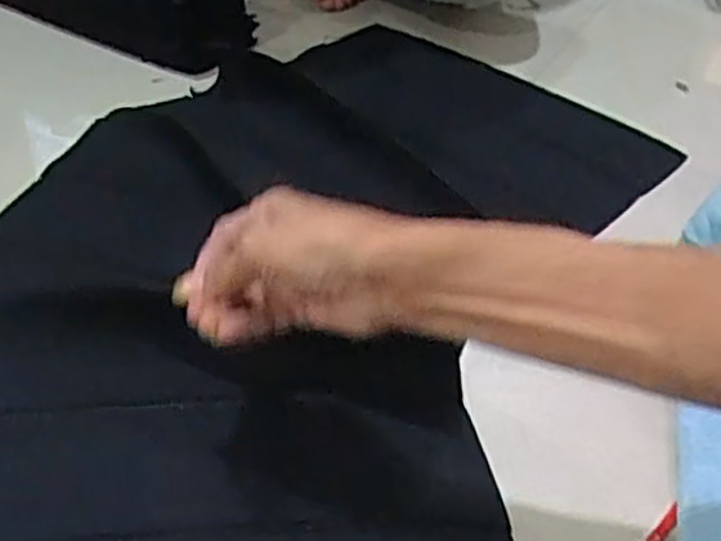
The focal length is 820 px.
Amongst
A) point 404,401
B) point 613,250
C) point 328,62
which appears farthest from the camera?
point 328,62

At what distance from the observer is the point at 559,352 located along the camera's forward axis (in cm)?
38.4

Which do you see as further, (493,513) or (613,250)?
(493,513)

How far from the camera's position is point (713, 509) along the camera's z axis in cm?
47.6

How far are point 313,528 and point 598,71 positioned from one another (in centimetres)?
67.0

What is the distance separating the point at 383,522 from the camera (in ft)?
1.54

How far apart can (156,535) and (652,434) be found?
1.042 feet

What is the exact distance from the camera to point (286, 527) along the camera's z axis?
18.18 inches

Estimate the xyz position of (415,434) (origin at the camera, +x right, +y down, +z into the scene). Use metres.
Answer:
(0.033, 0.102, 0.512)

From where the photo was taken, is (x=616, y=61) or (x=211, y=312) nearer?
(x=211, y=312)

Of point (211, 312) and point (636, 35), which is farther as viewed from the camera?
point (636, 35)

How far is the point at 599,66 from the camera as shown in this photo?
0.95 metres

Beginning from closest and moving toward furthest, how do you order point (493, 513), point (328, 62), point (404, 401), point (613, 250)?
point (613, 250)
point (493, 513)
point (404, 401)
point (328, 62)

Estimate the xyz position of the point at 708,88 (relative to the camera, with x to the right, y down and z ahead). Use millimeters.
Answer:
(371, -196, 924)

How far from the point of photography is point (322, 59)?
0.91m

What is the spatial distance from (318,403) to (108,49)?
1.780 ft

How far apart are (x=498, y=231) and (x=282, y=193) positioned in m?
0.11

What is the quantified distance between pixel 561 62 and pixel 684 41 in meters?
0.16

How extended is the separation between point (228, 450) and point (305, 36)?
0.59 m

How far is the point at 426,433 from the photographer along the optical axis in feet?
1.68

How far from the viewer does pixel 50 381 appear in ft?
1.68

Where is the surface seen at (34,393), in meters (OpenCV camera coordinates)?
(-0.210, 0.079, 0.507)

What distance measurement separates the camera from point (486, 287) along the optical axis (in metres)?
0.38
